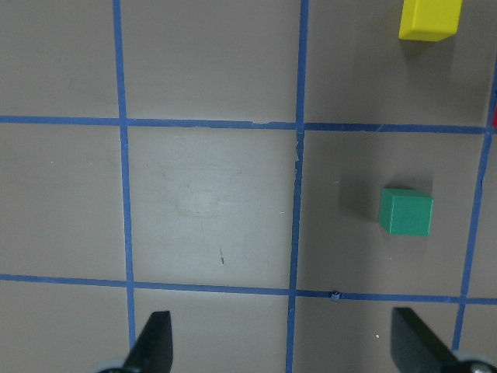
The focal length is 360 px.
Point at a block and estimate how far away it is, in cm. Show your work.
Pixel: (406, 209)
Edge pixels: (380, 210), (432, 213)
Span in pixels = √((432 − 380)² + (213 − 210)²) = 52 px
Actual span ≈ 6.2 cm
Distance = focal length × actual span / span in pixels = 360 × 6.2 / 52 = 42.9 cm
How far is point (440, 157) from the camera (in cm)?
47.1
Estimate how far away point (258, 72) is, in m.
0.461
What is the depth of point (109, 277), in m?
0.544
